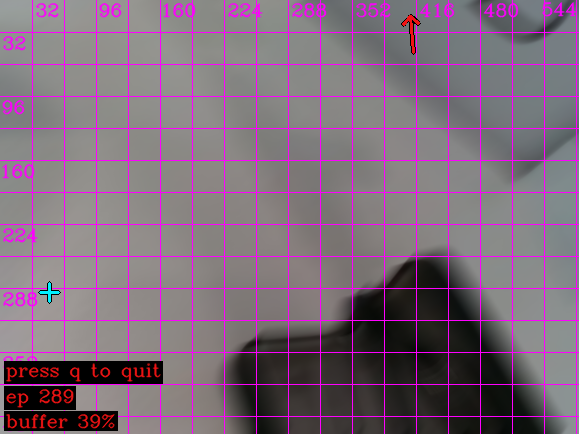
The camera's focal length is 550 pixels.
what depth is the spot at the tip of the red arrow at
Maybe 51.4 cm.
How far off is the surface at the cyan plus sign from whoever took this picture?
Maybe 18.6 cm.
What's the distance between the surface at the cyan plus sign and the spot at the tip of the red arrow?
Straight line: 43.5 cm.
